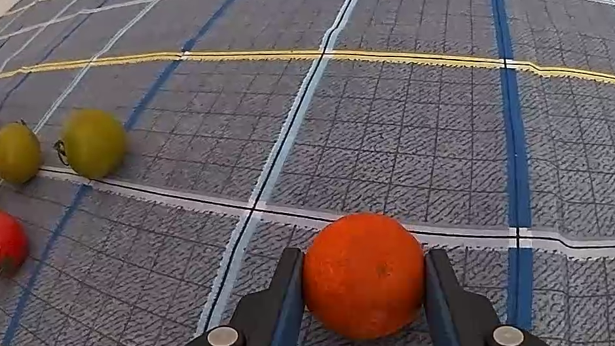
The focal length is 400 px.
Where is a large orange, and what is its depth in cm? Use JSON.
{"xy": [363, 266], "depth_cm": 10.2}
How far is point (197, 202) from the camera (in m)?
0.166
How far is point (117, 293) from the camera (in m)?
0.137
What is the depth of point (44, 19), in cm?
40.3
